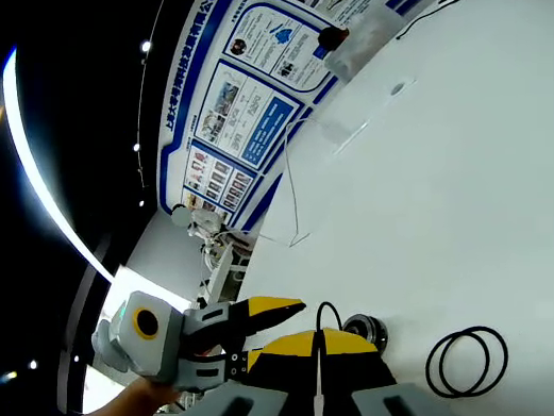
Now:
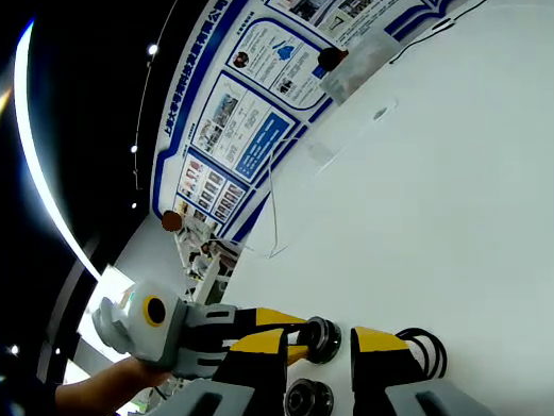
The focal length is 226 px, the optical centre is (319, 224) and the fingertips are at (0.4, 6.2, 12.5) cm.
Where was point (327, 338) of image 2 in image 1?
[375, 336]
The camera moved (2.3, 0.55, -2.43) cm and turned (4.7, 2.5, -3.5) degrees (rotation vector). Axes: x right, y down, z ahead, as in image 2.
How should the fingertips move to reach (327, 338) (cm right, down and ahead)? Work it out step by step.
Match in image 1: (375, 336)
Lens distortion: too large to triangulate
Depth ≈ 16.8 cm
Right of the camera ≈ 0.7 cm
Down from the camera ≈ 9.3 cm
Offset = (right, down, depth) - fingertips = (0.7, 9.3, 16.8) - (0.4, 6.2, 12.5) = (0.3, 3.1, 4.3) cm
Would closing now pinch that exact spot? no
